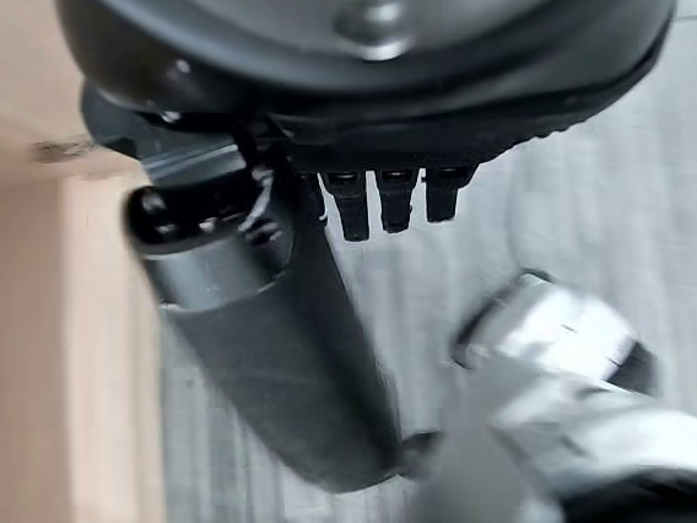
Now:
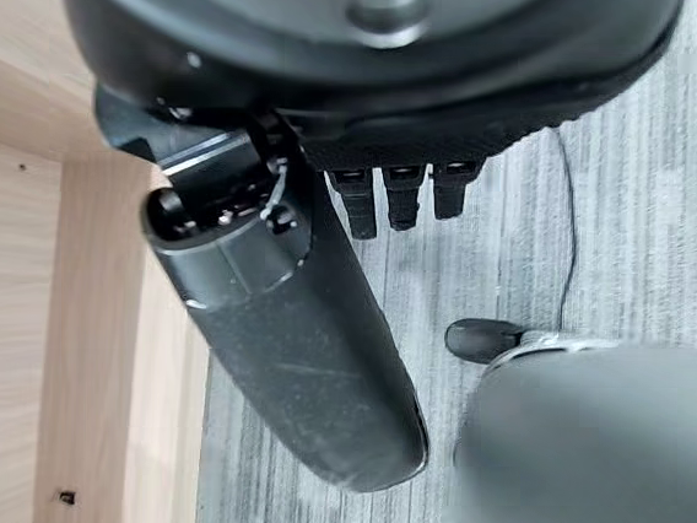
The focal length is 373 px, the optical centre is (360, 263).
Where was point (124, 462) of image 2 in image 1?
out of view
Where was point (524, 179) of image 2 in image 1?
hidden
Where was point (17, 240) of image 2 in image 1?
out of view
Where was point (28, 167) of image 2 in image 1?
out of view
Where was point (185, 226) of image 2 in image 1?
on the gripper
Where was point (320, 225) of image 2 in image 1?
on the gripper
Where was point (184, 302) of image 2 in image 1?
on the gripper
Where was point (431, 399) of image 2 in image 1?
[405, 382]
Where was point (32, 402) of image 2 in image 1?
out of view
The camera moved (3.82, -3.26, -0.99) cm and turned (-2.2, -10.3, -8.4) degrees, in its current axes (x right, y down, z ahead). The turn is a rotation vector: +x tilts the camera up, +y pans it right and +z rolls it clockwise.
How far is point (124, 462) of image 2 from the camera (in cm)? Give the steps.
In image 1: out of view, so can't triangulate
Estimated depth ≈ 65.3 cm
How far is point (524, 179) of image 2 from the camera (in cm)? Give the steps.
In image 1: hidden, so can't triangulate
Estimated depth ≈ 57.5 cm
